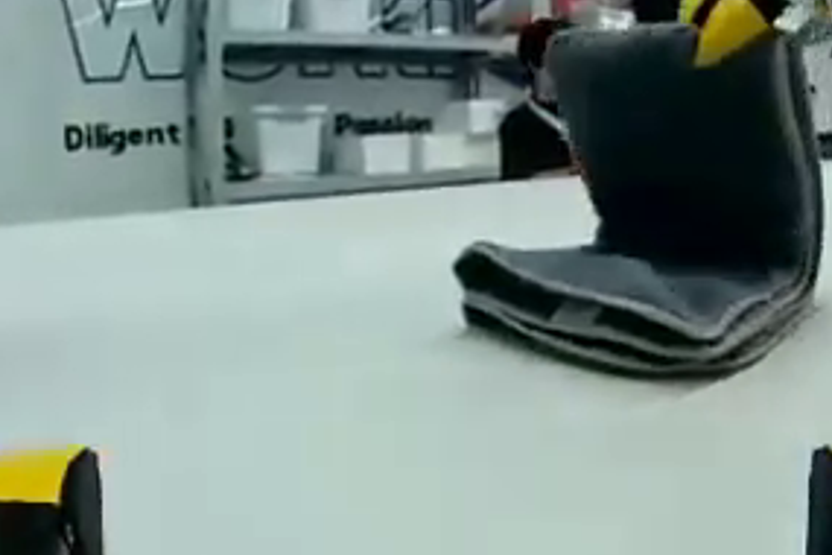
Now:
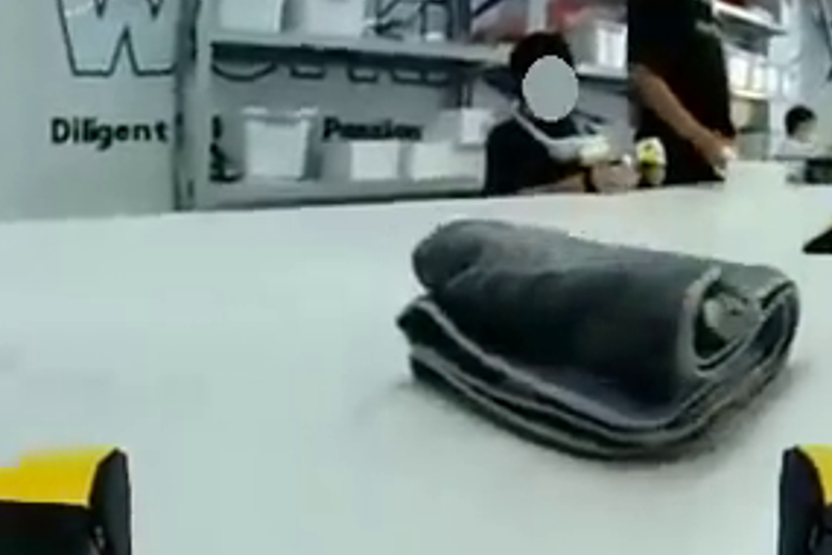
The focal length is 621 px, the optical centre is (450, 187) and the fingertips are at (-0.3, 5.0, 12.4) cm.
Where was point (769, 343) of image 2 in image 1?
[795, 299]
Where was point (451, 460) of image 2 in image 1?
[471, 428]
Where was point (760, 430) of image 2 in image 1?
[788, 376]
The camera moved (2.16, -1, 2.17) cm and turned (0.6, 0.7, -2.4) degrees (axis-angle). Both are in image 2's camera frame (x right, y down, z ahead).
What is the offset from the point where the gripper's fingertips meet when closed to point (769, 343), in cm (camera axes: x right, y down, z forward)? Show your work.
In image 1: (795, 299)
Lens distortion: too large to triangulate
Depth by eye ≈ 30.2 cm
Right of the camera ≈ 17.6 cm
Down from the camera ≈ 8.6 cm
Offset = (right, down, depth) − fingertips = (17.6, 8.6, 30.2) − (-0.3, 5.0, 12.4) = (17.9, 3.6, 17.8) cm
Between the fingers? no
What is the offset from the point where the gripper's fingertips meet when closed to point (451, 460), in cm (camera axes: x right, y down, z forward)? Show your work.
In image 1: (471, 428)
Lens distortion: too large to triangulate
Depth by eye ≈ 24.9 cm
Right of the camera ≈ 0.0 cm
Down from the camera ≈ 11.7 cm
Offset = (right, down, depth) − fingertips = (0.0, 11.7, 24.9) − (-0.3, 5.0, 12.4) = (0.3, 6.7, 12.5) cm
Between the fingers? no
